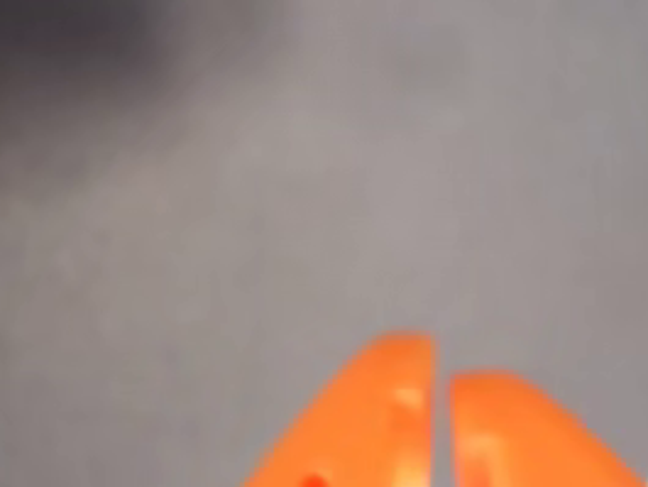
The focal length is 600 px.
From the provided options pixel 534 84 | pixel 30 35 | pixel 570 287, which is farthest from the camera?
pixel 570 287

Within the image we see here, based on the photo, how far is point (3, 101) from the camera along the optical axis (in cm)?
11.4

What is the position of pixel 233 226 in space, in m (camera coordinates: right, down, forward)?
(-0.020, -0.005, 0.146)

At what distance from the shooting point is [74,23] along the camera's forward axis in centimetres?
10.9

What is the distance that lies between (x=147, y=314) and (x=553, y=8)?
123 millimetres

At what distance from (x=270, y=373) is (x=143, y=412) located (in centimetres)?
3.2

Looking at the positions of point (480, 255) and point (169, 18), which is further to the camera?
point (480, 255)

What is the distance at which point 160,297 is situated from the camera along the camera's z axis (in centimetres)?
15.2

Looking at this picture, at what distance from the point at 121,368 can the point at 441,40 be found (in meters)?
0.108

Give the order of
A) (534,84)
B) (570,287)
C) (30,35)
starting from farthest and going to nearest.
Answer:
(570,287) > (534,84) > (30,35)

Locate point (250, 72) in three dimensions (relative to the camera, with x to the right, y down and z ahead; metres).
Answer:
(-0.015, -0.035, 0.124)

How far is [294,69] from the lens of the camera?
0.127 meters

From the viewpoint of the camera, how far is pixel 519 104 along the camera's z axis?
6.00 inches

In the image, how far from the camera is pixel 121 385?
164mm

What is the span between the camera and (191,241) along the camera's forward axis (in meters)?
0.145

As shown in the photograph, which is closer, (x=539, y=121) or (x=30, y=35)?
(x=30, y=35)

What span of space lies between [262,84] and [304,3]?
19 mm

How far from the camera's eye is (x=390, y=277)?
174 millimetres

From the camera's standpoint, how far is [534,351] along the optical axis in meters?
0.223

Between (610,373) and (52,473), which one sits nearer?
(52,473)

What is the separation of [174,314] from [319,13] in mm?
80

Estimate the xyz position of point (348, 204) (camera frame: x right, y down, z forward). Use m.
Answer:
(0.006, -0.010, 0.154)

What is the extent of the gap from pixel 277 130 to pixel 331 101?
0.54 inches
